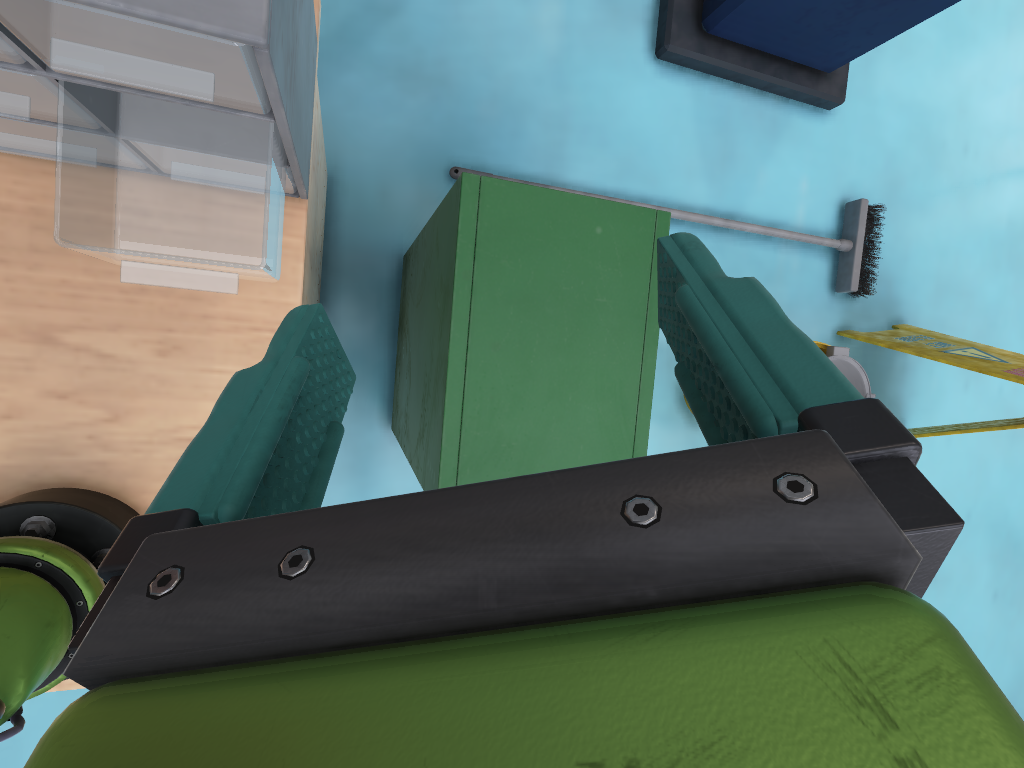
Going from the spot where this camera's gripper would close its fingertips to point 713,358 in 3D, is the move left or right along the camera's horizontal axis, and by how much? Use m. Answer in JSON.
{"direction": "right", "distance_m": 0.044}

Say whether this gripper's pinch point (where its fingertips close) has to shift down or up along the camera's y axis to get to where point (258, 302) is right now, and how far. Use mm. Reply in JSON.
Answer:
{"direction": "up", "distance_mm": 63}

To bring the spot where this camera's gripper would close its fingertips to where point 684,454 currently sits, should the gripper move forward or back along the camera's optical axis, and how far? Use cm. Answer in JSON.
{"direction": "back", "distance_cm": 8.5}

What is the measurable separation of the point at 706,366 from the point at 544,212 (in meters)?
0.544

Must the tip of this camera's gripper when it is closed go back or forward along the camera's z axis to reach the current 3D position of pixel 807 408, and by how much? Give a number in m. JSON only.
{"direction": "back", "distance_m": 0.072}

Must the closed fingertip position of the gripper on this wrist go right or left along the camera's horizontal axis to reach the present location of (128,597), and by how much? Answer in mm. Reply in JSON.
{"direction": "left", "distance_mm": 44}

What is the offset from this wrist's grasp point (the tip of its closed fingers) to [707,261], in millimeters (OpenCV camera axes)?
(52, -8, -29)

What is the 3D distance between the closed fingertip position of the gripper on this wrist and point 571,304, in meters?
0.500

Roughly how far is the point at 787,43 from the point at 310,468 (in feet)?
5.365

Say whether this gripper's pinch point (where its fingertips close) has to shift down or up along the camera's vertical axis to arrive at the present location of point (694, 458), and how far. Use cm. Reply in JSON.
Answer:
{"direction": "down", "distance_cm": 3.1}

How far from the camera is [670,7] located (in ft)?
4.160

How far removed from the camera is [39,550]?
1.347ft

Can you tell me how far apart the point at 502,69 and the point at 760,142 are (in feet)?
2.497

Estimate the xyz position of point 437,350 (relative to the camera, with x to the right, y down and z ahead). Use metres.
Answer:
(-0.097, -0.043, 0.667)

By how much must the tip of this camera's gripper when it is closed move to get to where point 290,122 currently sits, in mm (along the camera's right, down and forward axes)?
(-150, -162, 208)

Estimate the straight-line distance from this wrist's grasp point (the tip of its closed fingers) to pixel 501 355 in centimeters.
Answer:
46.5

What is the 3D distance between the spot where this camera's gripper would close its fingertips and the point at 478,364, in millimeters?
459

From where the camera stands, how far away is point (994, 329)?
181.2 cm

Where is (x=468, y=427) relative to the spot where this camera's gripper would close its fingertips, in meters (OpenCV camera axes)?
(-0.047, 0.073, 0.460)

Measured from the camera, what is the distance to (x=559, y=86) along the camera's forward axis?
1.254 m
